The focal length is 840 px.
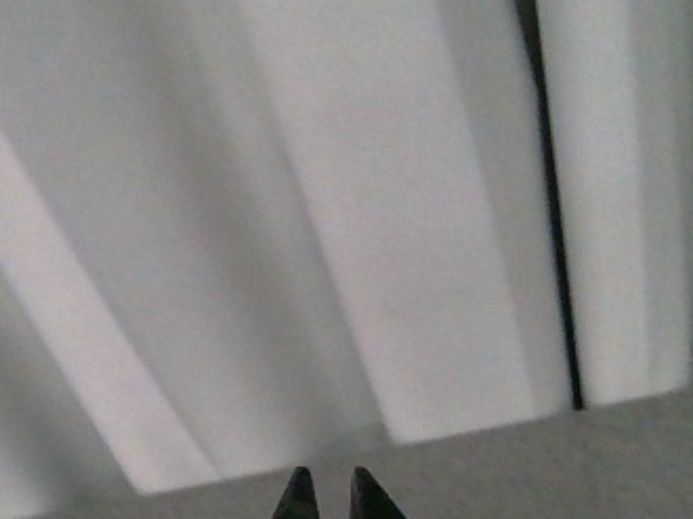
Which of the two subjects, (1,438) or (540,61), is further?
(1,438)

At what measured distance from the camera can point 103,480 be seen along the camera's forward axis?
613 millimetres

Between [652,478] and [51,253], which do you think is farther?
[652,478]

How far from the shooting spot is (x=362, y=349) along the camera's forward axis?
20.64 inches

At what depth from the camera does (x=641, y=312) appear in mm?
506

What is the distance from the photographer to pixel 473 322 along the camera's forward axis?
0.505 m

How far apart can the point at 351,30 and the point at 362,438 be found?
11.80 inches

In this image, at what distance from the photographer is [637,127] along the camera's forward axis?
1.414 ft

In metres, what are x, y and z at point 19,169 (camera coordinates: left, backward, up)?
(0.168, -0.417, 0.047)

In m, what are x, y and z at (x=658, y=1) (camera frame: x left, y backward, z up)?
(-0.141, -0.408, 0.117)

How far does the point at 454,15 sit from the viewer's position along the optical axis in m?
0.394

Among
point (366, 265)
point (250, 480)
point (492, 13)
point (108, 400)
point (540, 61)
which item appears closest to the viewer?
point (492, 13)

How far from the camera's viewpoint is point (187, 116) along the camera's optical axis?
1.447 ft

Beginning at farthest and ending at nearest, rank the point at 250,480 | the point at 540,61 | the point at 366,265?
the point at 250,480
the point at 366,265
the point at 540,61

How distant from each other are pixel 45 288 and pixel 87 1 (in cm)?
17.0

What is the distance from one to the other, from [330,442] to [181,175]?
0.235 m

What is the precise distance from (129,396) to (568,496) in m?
0.274

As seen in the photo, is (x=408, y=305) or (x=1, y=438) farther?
(x=1, y=438)

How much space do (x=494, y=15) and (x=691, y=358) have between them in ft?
0.897

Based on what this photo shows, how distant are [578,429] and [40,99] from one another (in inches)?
14.77

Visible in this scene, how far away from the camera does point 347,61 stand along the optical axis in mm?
403

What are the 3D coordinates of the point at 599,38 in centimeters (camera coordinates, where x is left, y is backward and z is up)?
(-11.2, -39.9, 9.9)

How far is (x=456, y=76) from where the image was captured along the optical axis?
0.409 metres
